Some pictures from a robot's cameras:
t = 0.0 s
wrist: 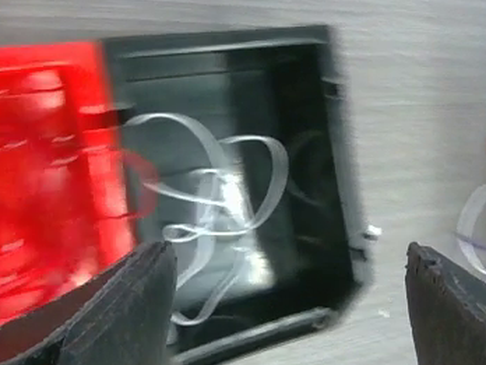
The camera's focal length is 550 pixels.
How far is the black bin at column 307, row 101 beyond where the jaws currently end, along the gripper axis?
15.3cm
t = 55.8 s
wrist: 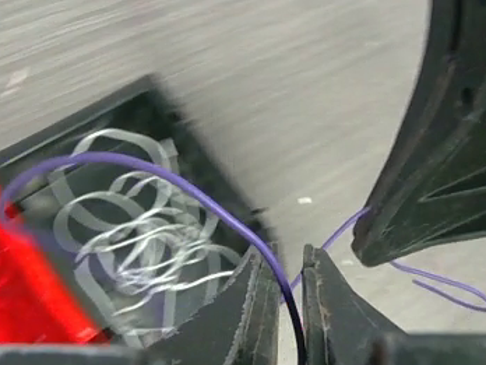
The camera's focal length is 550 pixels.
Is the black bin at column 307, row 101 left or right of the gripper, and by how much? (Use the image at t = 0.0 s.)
0.8cm to the right
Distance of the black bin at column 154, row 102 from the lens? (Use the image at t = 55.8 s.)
36.3cm
